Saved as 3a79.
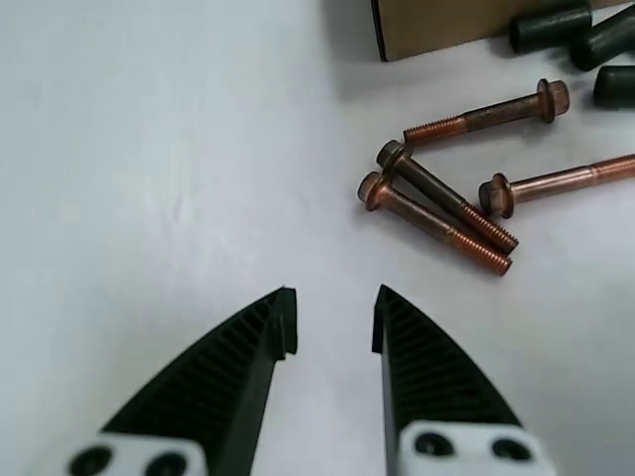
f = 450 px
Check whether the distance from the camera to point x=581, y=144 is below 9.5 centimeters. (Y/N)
N
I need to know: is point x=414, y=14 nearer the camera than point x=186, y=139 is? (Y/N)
Y
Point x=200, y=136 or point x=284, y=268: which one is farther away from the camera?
point x=200, y=136
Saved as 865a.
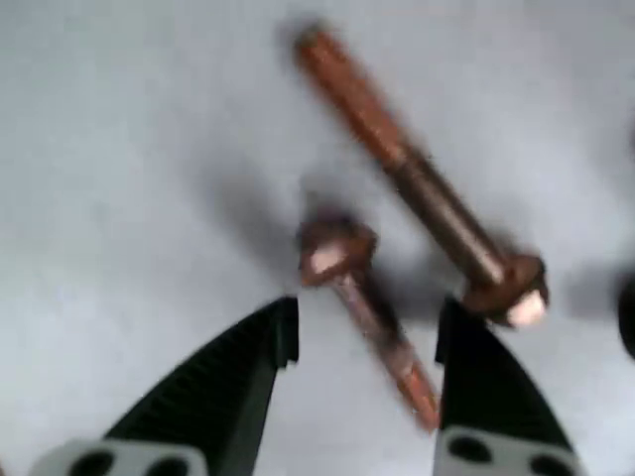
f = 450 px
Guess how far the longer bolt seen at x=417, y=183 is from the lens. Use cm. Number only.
9
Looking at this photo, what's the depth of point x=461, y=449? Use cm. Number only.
7
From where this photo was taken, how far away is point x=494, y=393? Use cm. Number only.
9
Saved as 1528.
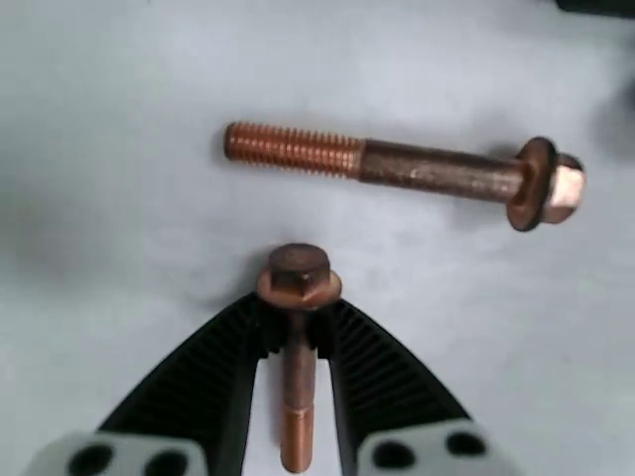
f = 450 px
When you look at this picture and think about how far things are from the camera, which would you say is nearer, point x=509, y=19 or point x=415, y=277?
point x=509, y=19
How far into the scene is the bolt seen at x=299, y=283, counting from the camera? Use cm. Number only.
10
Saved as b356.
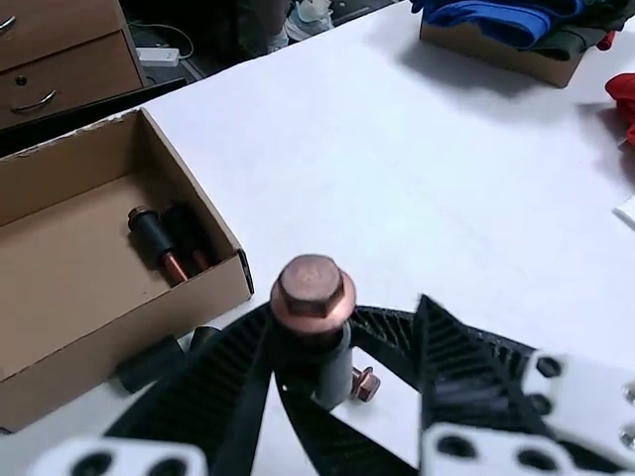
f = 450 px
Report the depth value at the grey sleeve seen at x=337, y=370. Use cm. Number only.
13
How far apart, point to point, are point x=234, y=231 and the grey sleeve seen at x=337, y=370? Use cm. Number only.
20
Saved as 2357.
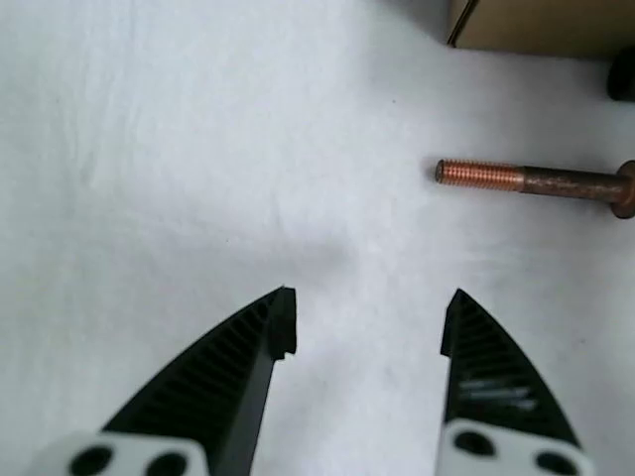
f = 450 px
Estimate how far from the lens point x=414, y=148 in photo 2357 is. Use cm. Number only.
17
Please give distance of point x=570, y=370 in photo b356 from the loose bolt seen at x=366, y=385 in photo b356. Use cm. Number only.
14
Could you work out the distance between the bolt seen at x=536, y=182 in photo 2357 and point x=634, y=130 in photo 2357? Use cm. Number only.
5
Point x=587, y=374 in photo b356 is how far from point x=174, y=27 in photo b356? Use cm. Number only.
200
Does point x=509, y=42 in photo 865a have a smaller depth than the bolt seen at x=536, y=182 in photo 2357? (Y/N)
Y
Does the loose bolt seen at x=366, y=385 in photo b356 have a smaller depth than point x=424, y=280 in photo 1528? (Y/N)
N
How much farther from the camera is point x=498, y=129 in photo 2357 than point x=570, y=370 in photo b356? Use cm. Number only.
6
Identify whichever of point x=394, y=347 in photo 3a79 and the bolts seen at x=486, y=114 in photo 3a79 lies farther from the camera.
bolts seen at x=486, y=114 in photo 3a79
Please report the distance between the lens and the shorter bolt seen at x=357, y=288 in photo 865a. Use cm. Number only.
12
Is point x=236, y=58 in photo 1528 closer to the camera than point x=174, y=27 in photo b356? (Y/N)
Y
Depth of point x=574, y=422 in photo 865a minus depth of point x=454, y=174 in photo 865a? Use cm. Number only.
3
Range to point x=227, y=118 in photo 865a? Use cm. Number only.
11
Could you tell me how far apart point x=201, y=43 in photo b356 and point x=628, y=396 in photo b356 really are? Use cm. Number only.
190
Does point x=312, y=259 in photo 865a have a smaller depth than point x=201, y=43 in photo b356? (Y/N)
Y
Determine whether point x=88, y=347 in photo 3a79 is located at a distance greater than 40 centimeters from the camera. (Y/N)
N
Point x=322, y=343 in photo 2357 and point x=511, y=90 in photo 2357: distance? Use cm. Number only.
12
